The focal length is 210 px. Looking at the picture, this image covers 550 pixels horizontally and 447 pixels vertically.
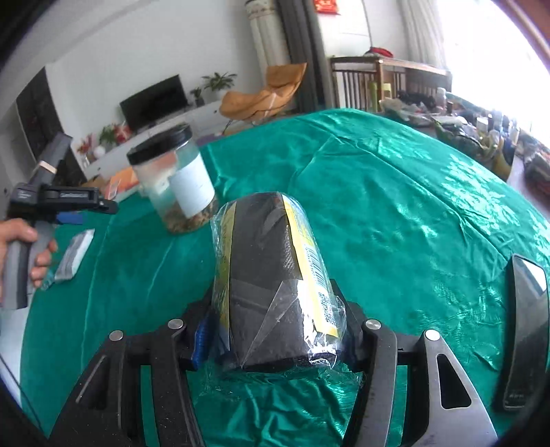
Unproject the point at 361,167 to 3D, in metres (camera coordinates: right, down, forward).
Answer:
(0.131, -0.087, 0.282)

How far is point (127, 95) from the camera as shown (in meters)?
1.89

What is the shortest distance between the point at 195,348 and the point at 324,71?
257.6 cm

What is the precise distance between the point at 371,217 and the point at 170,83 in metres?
2.92

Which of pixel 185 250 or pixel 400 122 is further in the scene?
pixel 400 122

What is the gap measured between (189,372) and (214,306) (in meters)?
0.09

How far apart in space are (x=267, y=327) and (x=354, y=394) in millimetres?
91

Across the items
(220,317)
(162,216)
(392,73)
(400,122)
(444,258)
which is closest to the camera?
(220,317)

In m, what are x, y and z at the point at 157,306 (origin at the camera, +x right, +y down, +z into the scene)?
(-0.114, 0.078, 0.178)

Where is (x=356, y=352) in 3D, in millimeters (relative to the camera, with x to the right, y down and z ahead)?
(32, 47, 65)

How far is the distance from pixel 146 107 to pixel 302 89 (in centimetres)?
199.9

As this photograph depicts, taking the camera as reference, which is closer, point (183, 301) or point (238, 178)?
point (183, 301)

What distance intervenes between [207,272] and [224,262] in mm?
113

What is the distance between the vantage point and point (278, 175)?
30.7 centimetres

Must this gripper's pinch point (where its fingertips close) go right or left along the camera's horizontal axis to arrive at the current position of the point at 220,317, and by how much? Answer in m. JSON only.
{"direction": "left", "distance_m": 0.023}

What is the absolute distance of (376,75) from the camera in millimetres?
1313

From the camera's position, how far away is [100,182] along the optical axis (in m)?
2.13

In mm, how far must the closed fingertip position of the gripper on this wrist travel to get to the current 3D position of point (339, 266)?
74

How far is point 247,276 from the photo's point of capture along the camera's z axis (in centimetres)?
8.8

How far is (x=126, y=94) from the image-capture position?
1870 mm

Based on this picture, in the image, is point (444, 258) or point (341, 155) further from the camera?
point (341, 155)

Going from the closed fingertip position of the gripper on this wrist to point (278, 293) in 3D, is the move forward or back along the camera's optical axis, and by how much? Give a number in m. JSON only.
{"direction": "back", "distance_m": 0.049}

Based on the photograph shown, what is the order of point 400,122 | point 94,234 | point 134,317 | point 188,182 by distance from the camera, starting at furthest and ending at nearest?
point 400,122
point 94,234
point 188,182
point 134,317

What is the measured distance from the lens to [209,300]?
93 millimetres

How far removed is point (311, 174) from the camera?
0.960ft

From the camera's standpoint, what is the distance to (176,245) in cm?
23.9

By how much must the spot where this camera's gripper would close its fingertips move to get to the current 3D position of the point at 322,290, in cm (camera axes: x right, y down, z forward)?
(2.0, -1.0, -4.4)
